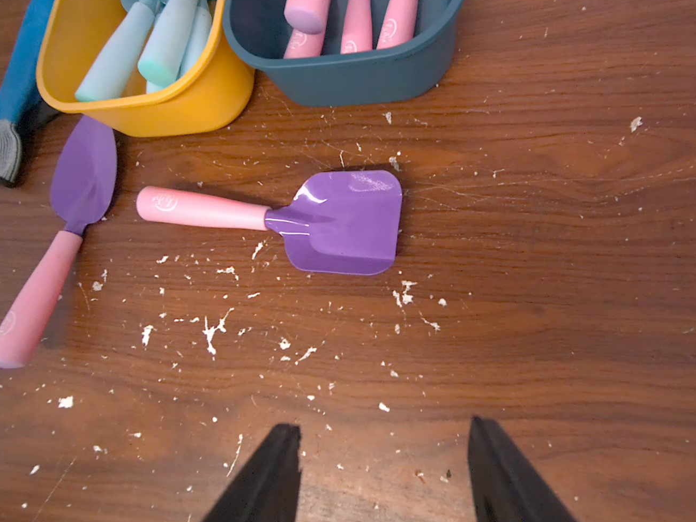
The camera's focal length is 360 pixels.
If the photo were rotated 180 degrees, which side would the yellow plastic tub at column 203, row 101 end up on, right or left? Right
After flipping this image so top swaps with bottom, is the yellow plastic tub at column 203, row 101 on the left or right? Left
